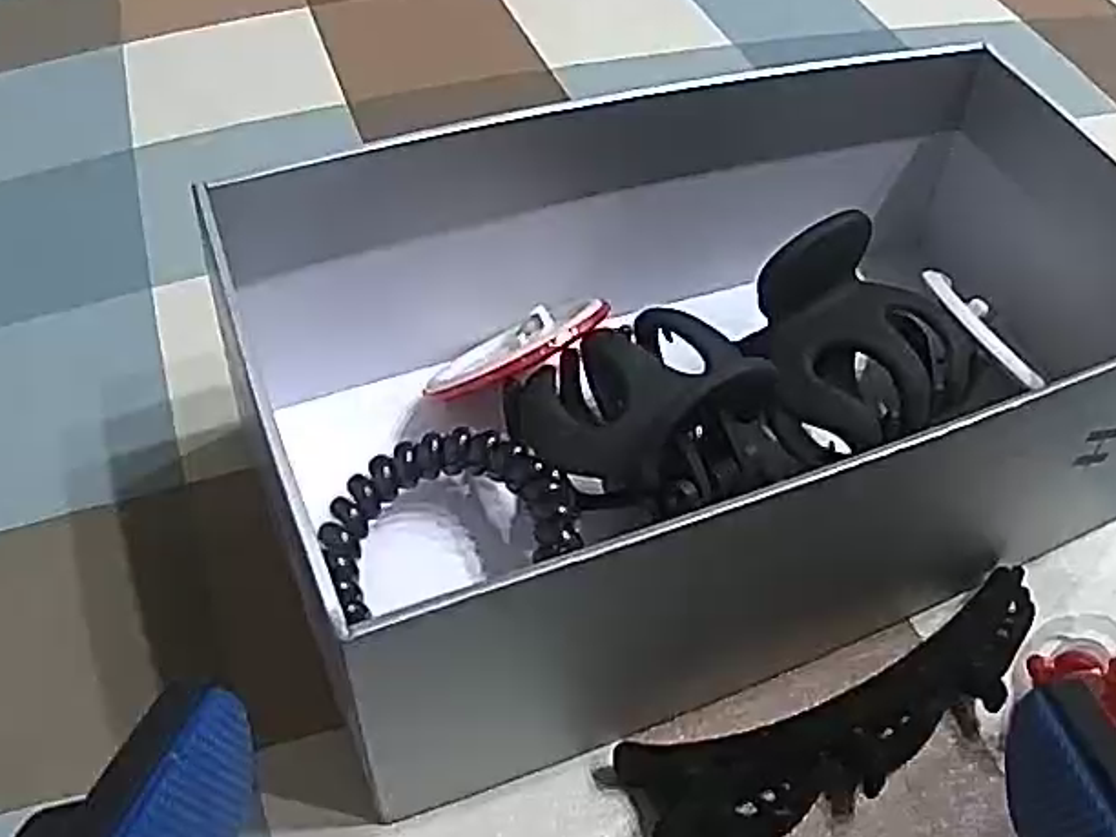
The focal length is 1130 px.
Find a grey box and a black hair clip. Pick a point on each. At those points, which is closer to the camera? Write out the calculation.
Grey box: at (356, 267), depth ≈ 21.5 cm
Black hair clip: at (712, 801), depth ≈ 17.8 cm
Compare the depths: 17.8 < 21.5
Closer to the camera: black hair clip
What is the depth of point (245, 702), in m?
0.19
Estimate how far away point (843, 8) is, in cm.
38.5
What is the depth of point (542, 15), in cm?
35.8
